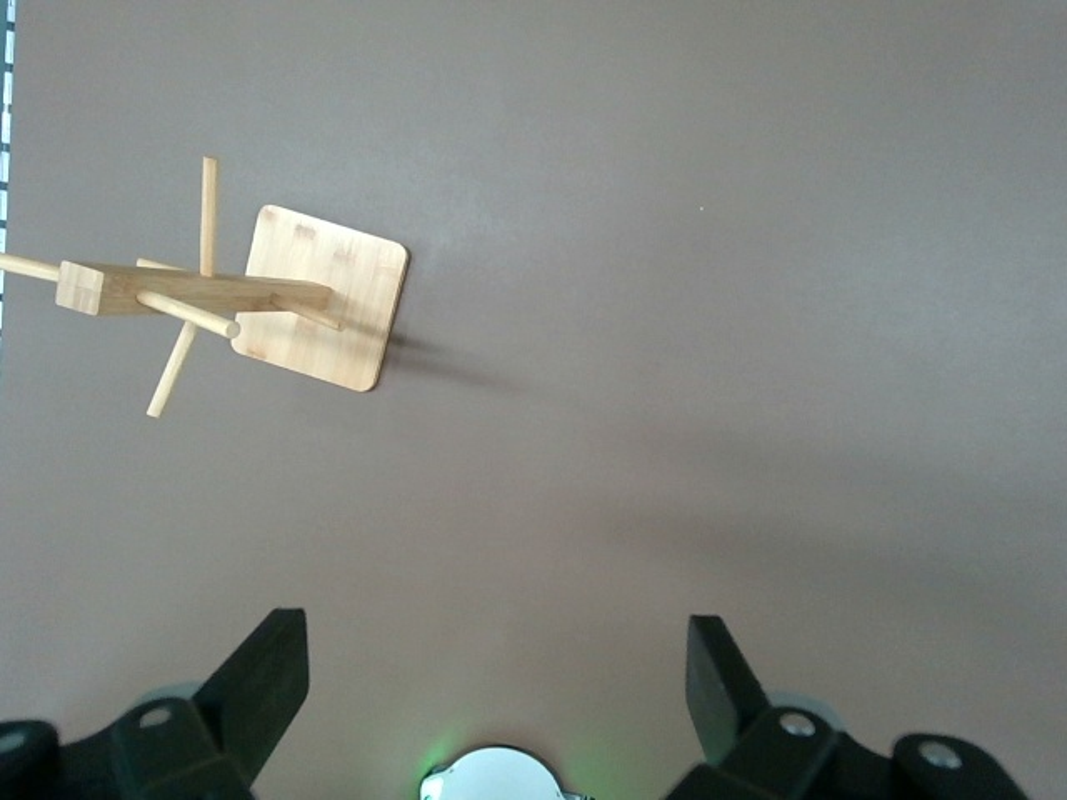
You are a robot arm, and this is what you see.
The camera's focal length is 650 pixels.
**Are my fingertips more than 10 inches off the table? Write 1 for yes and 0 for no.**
1

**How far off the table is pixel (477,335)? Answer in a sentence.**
Measured up from the table, pixel (477,335) is at 0.0 inches.

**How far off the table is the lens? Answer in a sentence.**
The camera is 26.7 inches above the table.

